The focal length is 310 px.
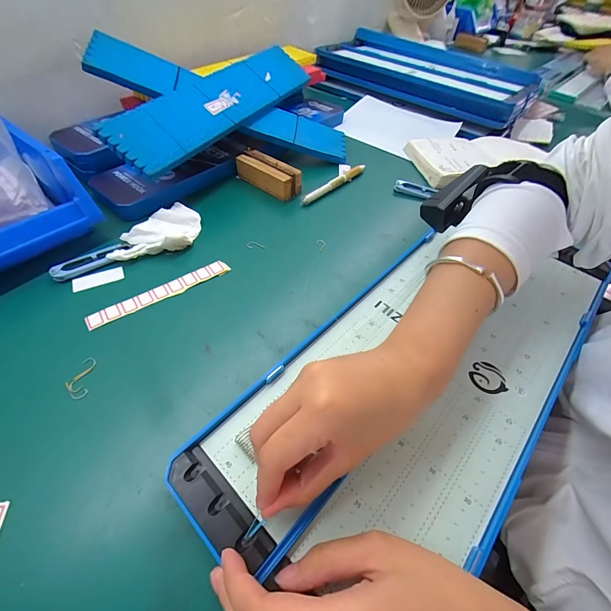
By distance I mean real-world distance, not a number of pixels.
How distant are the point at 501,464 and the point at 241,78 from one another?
550 millimetres

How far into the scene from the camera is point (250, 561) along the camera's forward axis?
0.568 ft

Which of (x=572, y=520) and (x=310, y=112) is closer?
(x=572, y=520)

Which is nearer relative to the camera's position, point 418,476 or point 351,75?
point 418,476

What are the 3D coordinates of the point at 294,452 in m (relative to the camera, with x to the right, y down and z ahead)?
(-0.006, 0.074, 0.154)

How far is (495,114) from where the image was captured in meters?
0.561

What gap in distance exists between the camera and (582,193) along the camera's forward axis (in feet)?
0.758

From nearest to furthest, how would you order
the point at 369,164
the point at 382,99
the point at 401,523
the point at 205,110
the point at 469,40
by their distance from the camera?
the point at 401,523, the point at 205,110, the point at 369,164, the point at 382,99, the point at 469,40

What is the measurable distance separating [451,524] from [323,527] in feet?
0.265

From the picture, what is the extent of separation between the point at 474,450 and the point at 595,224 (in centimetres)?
19.3

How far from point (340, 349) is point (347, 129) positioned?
53.6 centimetres

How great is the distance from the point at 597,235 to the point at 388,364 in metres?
0.204

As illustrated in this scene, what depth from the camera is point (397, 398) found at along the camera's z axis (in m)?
0.171

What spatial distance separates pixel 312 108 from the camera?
58.4 cm

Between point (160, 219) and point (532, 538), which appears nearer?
point (532, 538)

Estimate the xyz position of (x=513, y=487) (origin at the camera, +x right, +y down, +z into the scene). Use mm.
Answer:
(141, 123, 208)

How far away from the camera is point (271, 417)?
0.166m

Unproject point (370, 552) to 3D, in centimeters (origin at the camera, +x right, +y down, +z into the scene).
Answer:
(3.4, 12.9, 16.0)

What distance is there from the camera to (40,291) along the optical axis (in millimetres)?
296

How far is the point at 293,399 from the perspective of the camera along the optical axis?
0.537ft

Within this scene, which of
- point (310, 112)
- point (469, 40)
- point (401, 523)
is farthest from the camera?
point (469, 40)

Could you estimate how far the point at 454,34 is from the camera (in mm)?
963

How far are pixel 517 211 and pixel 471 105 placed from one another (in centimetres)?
45.6
